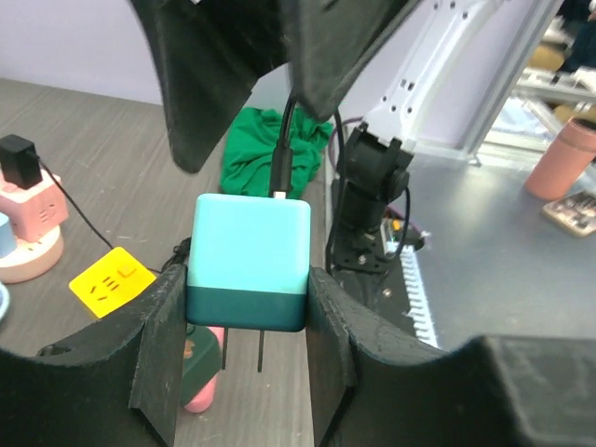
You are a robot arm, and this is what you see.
The distance from the teal charger located at column 249, row 265 to the black adapter located at column 16, row 151 is 378 millimeters.
The camera depth at the teal charger is 133 millimeters.
Edge to edge, the teal charger spans 40 millimeters.
